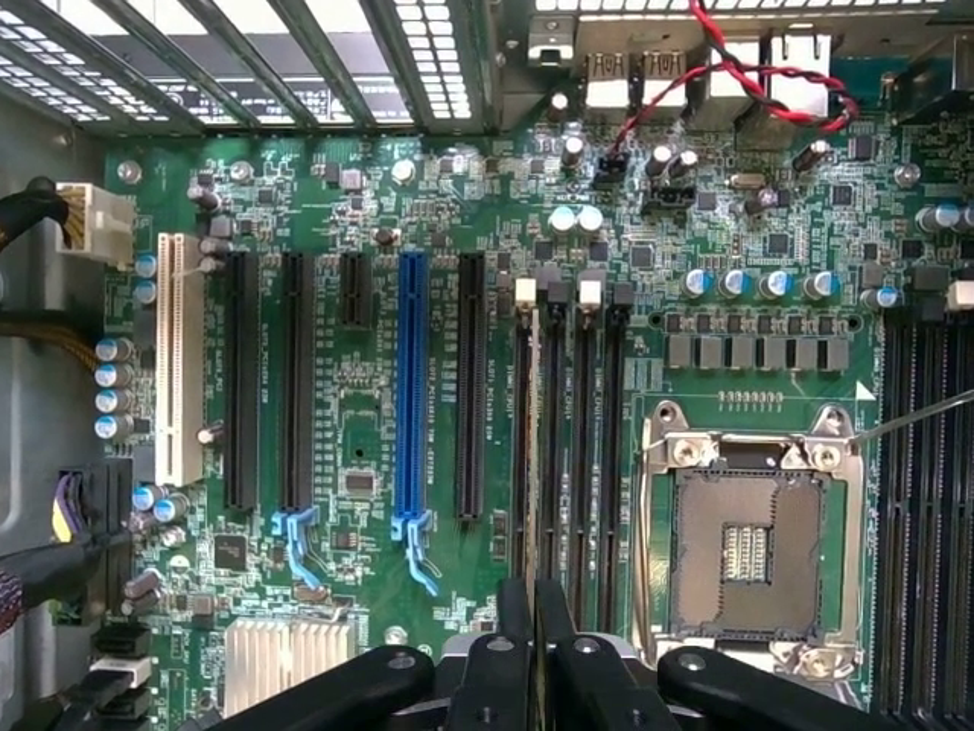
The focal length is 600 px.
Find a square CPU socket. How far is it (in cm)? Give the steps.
Pixel: (746, 526)
Endpoints: (743, 639), (748, 473)
Size in the image = sqrt((748 - 743)**2 + (639 - 473)**2) = 166 px
Actual size ~ 5.8 cm
Depth = focal length * actual size / size in the image = 600 * 5.8 / 166 = 21.0 cm
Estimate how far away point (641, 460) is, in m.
0.20
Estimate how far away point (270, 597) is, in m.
0.22
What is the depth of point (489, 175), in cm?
21.1
